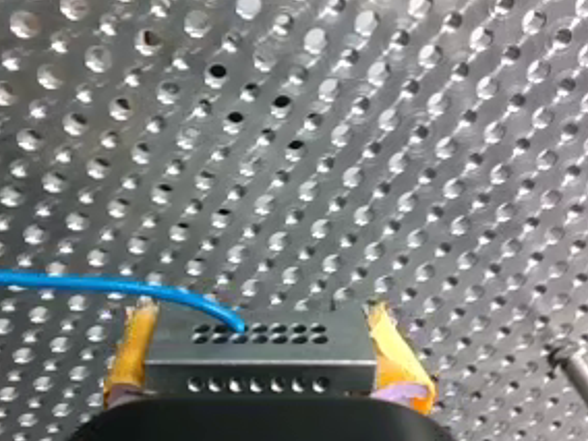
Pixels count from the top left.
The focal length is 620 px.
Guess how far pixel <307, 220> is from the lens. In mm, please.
280 millimetres
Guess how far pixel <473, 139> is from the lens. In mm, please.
269 millimetres
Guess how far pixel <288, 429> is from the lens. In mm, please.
78 millimetres
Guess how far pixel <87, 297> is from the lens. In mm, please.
288 millimetres
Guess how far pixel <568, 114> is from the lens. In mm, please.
268 millimetres
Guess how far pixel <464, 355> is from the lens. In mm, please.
329 millimetres
